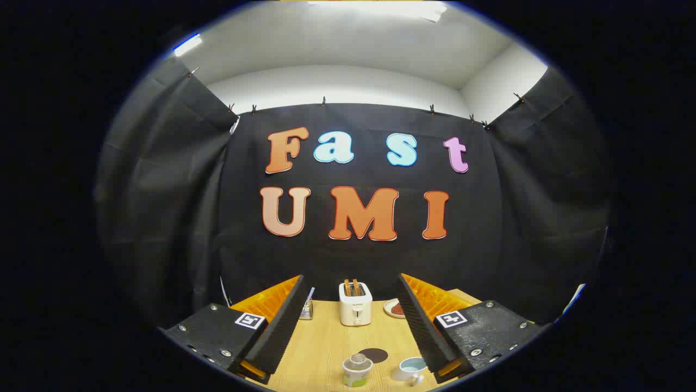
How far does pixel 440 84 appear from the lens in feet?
5.031

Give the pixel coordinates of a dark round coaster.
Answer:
(374, 355)

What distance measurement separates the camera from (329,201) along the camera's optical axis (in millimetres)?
869

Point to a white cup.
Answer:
(409, 368)

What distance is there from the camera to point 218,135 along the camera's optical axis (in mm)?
836

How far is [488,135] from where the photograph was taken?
109.3 centimetres

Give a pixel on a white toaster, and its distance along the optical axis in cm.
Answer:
(355,304), 50.2 cm

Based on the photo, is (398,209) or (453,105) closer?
(398,209)

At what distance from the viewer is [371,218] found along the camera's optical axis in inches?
33.84

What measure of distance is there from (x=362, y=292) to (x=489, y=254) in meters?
0.891

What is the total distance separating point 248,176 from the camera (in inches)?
34.42

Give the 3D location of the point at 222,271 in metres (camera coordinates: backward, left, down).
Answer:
(-0.743, 0.745, 0.448)

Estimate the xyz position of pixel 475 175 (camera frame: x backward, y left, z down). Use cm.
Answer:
(-95.5, -80.0, -20.9)

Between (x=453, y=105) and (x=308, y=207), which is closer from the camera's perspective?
(x=308, y=207)

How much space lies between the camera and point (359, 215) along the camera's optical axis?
33.81 inches

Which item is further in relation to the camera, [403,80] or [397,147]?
[403,80]

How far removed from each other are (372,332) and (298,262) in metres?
0.520

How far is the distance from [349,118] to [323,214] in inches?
26.68

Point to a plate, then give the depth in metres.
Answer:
(393, 308), 0.636 metres

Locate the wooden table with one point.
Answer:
(326, 343)

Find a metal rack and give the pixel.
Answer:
(307, 309)

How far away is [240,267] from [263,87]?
5.779 feet

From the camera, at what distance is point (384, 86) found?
1347 millimetres
